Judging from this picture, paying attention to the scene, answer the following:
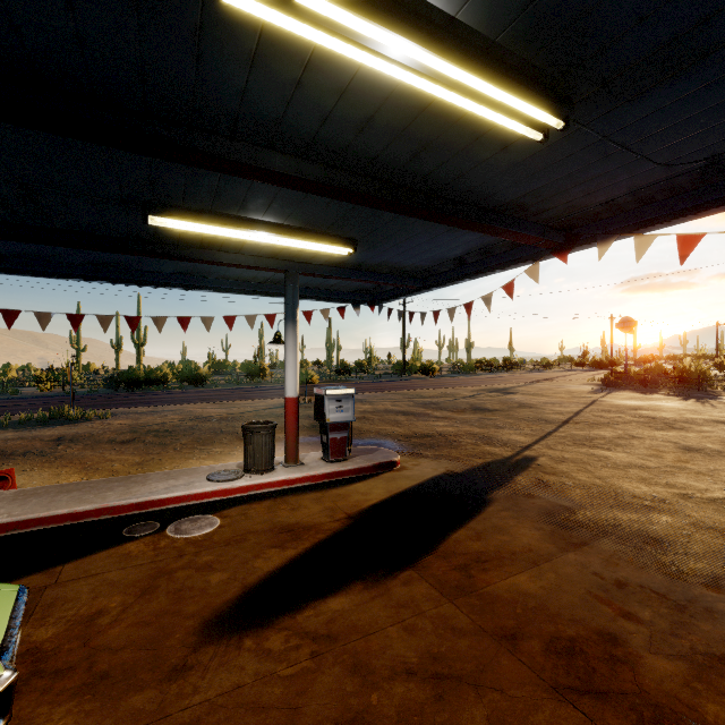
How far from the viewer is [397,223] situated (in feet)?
17.4

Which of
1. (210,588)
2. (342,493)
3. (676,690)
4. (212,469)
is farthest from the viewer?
(212,469)

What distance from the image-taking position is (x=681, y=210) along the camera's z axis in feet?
14.2

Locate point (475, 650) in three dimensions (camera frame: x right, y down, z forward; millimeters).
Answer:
(900, 2302, 2895)

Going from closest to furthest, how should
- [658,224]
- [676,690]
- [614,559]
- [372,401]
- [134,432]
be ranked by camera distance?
[676,690], [614,559], [658,224], [134,432], [372,401]

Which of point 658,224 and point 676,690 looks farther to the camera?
point 658,224

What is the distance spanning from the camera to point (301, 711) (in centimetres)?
236

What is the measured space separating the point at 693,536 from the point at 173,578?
6447 millimetres

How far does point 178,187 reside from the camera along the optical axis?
421 centimetres

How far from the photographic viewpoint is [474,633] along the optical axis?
3.08 m

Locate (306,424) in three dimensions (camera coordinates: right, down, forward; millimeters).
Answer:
(-1870, 2058, 12086)

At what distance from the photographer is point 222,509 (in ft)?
18.4

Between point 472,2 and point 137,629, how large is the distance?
5.11 meters

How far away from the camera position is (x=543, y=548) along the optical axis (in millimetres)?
4434

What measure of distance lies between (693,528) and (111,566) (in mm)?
7453

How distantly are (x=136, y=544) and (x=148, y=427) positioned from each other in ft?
25.2

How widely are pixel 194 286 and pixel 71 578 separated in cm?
630

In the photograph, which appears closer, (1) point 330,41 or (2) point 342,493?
(1) point 330,41

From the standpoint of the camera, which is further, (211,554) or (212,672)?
(211,554)

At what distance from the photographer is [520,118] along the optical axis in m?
2.84

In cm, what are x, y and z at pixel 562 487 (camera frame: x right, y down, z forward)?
(365, 229, 662)

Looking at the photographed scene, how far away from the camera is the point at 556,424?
1229 cm

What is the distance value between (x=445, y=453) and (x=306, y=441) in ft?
12.6
